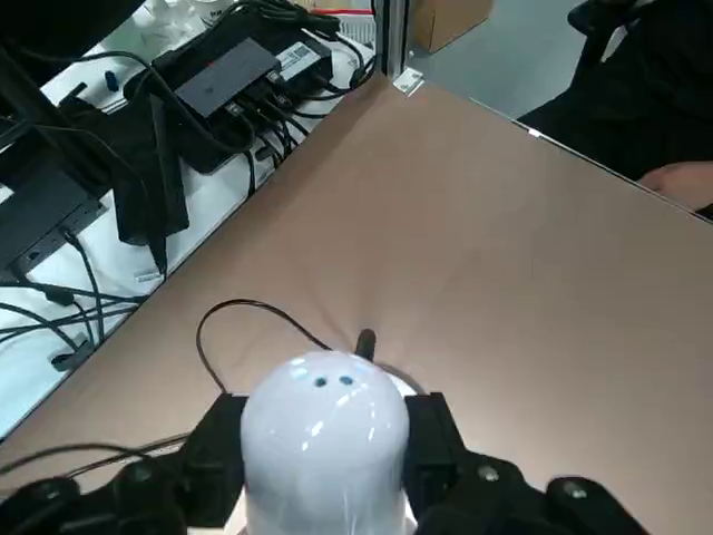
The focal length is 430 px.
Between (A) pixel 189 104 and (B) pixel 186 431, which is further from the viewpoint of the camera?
(A) pixel 189 104

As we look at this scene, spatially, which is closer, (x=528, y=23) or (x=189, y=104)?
(x=189, y=104)

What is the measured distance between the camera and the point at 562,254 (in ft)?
1.756

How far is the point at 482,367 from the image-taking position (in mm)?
480

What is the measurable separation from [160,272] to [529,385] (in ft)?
1.488

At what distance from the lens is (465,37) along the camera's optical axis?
1844 millimetres

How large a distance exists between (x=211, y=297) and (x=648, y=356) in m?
0.511

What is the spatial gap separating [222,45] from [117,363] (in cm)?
47.0

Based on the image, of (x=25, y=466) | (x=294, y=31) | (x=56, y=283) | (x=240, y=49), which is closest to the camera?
(x=25, y=466)

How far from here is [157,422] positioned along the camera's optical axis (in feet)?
1.513

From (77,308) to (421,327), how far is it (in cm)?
41.6

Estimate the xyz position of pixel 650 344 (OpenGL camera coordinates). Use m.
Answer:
(0.330, -0.083, -0.486)

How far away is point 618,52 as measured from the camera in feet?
2.767

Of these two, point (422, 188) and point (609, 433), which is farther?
point (422, 188)

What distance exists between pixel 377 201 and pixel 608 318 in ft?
1.032

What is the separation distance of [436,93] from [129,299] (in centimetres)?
51.3

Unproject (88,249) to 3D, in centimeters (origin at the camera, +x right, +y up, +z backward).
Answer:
(-35.6, 3.0, -56.0)

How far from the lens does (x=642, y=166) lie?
82.2cm

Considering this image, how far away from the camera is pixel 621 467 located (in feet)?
1.422

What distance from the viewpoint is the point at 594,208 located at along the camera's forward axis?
0.562 m

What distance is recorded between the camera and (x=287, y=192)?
581mm

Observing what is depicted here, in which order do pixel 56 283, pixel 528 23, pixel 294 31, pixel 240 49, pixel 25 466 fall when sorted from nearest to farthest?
pixel 25 466, pixel 56 283, pixel 240 49, pixel 294 31, pixel 528 23

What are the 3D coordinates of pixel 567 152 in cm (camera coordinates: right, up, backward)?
(29.2, 16.9, -60.1)
